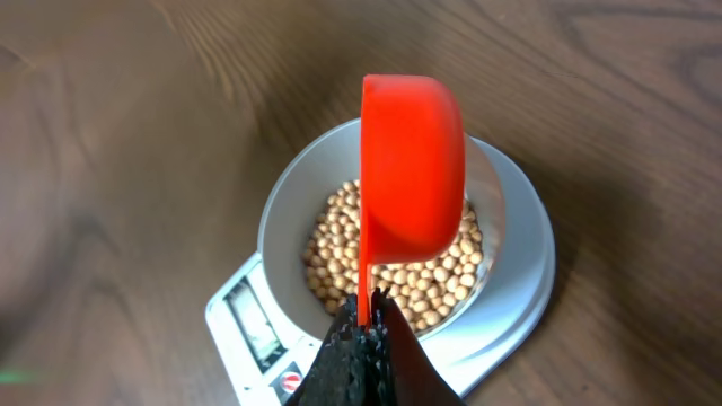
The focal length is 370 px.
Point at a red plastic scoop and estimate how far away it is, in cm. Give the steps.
Location: (412, 131)
Edge pixels: (361, 200), (461, 201)
Apparent size = sqrt((461 - 361)^2 + (201 - 200)^2) = 100 px
Actual size: about 2.9 cm
Distance = focal length * actual size / apparent size = 370 * 2.9 / 100 = 10.7 cm
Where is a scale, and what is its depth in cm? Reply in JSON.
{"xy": [266, 350], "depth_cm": 23.2}
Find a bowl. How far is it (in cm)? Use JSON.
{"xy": [324, 165], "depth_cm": 21.1}
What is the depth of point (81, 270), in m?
0.362
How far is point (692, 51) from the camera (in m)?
0.237
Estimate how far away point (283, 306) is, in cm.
16.7
